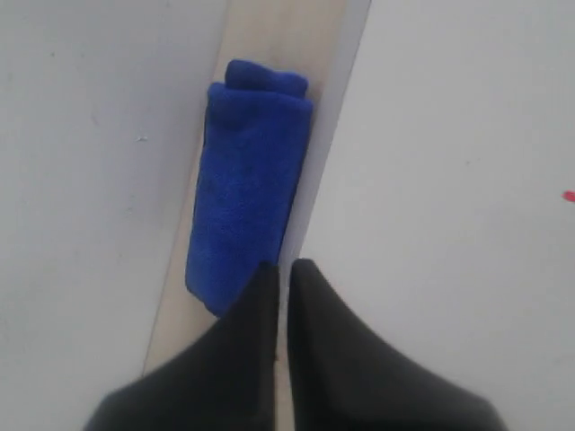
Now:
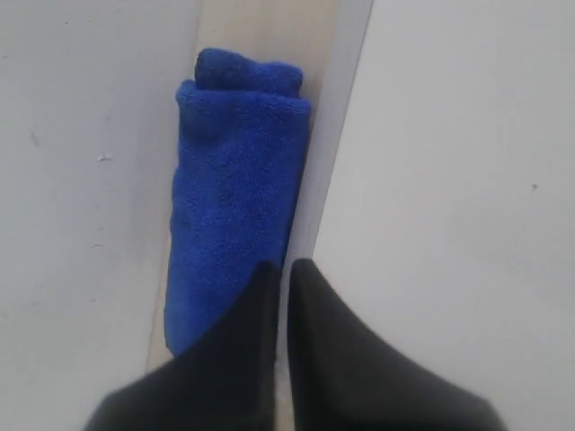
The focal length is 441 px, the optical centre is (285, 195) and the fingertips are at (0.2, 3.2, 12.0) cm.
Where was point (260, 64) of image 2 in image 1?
[277, 72]
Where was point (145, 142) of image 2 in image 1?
[173, 129]
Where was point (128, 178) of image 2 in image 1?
[158, 157]
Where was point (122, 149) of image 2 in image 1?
[156, 132]
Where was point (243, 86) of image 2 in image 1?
[263, 88]
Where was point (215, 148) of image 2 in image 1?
[238, 133]
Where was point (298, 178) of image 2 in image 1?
[301, 162]
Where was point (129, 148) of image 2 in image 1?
[161, 133]
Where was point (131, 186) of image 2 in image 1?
[159, 164]
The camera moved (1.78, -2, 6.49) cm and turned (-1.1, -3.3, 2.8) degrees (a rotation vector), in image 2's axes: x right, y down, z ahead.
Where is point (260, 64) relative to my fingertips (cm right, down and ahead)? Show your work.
Same point in image 1: (277, 72)
Lens distortion: small
Without the rotation = (277, 72) rotated by (1.1, 3.3, -2.8) degrees = (296, 63)
Disparity in x = 296 − 260 = 36 px
Pixels from centre = 296 − 285 = 11 px
Depth = (focal length × move right − pixels from centre × move ahead) / disparity = (441 × 1.78 − 11 × 6.49) / 36 = (784.98 − 71.39) / 36 = 713.59 / 36 = 19.8 cm
Right of the camera = (x − centre x) × depth / focal length = (260 − 285) × 19.8 / 441 = -1.1 cm
Down from the camera = (y − centre y) × depth / focal length = (64 − 195) × 19.8 / 441 = -5.9 cm
From the fingertips = (right, down, depth) − fingertips = (-1.1, -5.9, 19.8) − (0.2, 3.2, 12.0) = (-1.3, -9.1, 7.8) cm
Between the fingers? no
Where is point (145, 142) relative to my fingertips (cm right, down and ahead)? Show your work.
Same point in image 1: (173, 129)
Lens distortion: small
Without the rotation = (173, 129) rotated by (1.1, 3.3, -2.8) degrees = (196, 126)
Disparity in x = 196 − 145 = 51 px
Pixels from centre = 196 − 285 = -89 px
Depth = (focal length × move right − pixels from centre × move ahead) / disparity = (441 × 1.78 − (-89) × 6.49) / 51 = (784.98 − (-577.61)) / 51 = 1362.59 / 51 = 26.7 cm
Right of the camera = (x − centre x) × depth / focal length = (145 − 285) × 26.7 / 441 = -8.5 cm
Down from the camera = (y − centre y) × depth / focal length = (142 − 195) × 26.7 / 441 = -3.2 cm
From the fingertips = (right, down, depth) − fingertips = (-8.5, -3.2, 26.7) − (0.2, 3.2, 12.0) = (-8.7, -6.4, 14.7) cm
Between the fingers? no
